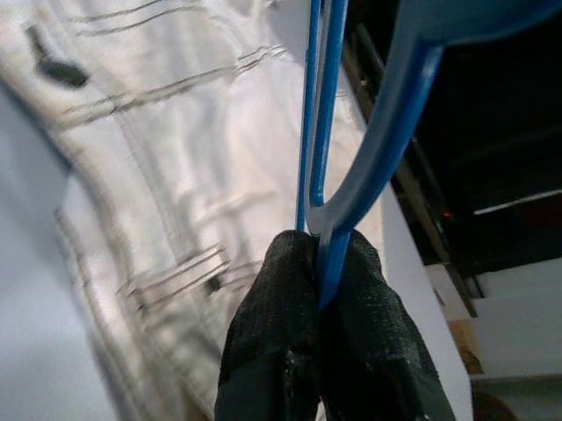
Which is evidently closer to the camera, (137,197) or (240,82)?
(137,197)

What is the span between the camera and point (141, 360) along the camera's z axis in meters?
0.155

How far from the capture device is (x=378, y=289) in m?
0.065

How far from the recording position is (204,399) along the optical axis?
0.167m

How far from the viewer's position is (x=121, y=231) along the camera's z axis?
158 millimetres

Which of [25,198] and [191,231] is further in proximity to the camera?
[191,231]

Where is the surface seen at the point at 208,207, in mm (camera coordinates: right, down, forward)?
(-40, 1, 206)

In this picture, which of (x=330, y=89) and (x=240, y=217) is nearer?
(x=330, y=89)

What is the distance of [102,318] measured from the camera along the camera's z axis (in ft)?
0.480

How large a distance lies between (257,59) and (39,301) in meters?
0.271

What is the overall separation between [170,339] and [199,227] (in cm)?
5.9

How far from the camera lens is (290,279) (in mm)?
67

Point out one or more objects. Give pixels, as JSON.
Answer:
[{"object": "blue hanger", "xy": [321, 131]}]

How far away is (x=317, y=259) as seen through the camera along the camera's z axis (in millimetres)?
71

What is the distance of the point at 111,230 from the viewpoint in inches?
6.14

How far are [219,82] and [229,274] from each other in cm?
13.9

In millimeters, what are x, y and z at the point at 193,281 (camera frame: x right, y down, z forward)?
(-43, 38, 181)
